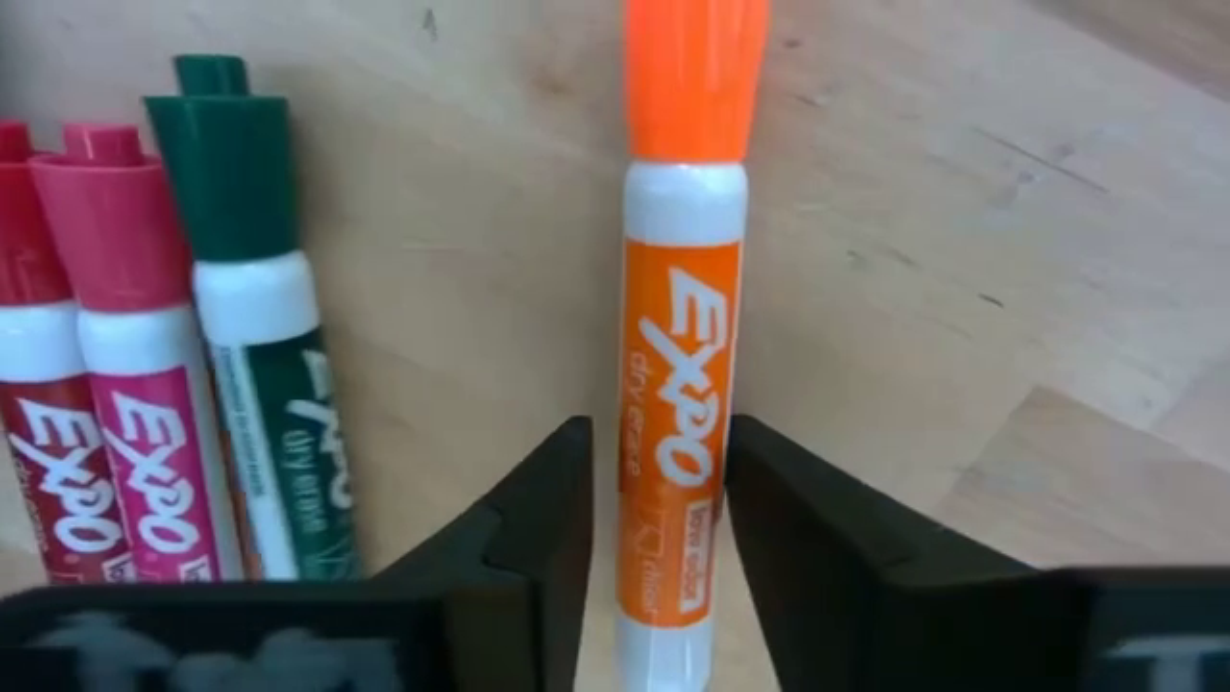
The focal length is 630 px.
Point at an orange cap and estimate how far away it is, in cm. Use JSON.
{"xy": [694, 37], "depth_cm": 7.2}
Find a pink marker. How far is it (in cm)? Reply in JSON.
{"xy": [104, 189], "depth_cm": 9.1}
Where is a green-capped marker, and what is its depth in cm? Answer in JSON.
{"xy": [220, 125], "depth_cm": 8.5}
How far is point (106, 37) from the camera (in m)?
0.10
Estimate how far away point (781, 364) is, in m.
0.10
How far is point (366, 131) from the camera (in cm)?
9.5
